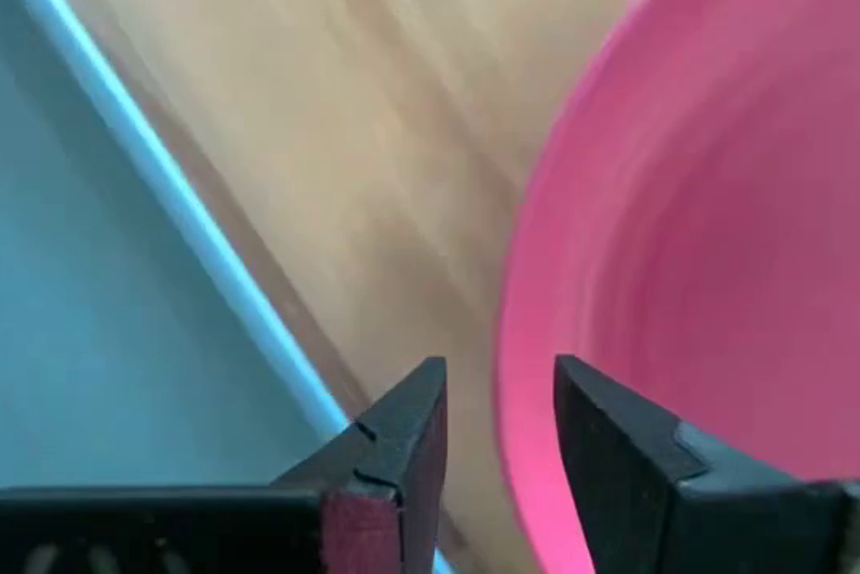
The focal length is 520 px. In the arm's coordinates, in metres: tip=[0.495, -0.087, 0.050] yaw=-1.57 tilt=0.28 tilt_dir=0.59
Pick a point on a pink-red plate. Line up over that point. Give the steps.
Pink-red plate: pixel (731, 263)
Where the gripper would land: (512, 352)
Gap right in the picture: about 0.059 m
Gap up in the picture: about 0.021 m
Picture right, in the arm's axes = (cos(yaw), sin(yaw)) = (cos(-1.57), sin(-1.57)) = (0.001, -1.000)
Picture up, in the arm's axes = (-sin(yaw), cos(yaw)) = (1.000, 0.001)
Move = gap right * picture right + gap up * picture up = 0.059 * (0.001, -1.000) + 0.021 * (1.000, 0.001) = (0.021, -0.059) m
New position = tip + move = (0.495, -0.087) + (0.021, -0.059) = (0.516, -0.146) m
Length of the move = sqrt(0.021^2 + (-0.059)^2) = 0.063 m
Lined up to begin with (within 0.02 m)? 0.063 >= 0.02, so no
